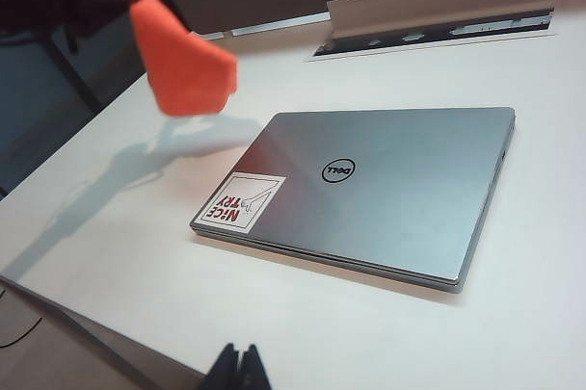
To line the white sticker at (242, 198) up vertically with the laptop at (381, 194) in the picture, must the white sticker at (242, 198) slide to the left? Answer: no
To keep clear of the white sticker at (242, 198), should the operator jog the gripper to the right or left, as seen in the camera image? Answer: right
